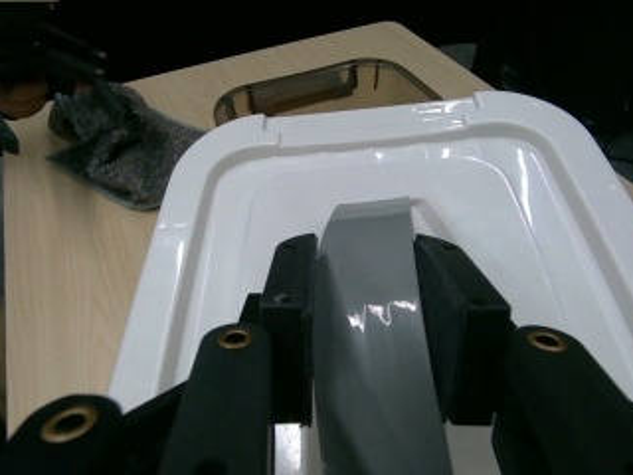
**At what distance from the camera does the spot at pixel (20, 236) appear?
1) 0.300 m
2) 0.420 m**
2) 0.420 m

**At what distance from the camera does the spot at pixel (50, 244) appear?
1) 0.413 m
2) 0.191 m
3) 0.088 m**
1) 0.413 m

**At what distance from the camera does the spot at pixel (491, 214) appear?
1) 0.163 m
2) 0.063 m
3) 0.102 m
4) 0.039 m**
1) 0.163 m

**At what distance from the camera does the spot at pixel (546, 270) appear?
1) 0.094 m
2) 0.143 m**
2) 0.143 m

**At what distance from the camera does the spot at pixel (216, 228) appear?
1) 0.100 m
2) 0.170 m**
2) 0.170 m

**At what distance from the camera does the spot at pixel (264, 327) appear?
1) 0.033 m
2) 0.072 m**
2) 0.072 m

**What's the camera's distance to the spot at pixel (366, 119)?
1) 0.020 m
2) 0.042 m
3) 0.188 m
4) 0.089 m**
3) 0.188 m

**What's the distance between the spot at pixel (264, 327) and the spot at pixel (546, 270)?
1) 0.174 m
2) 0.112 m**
2) 0.112 m

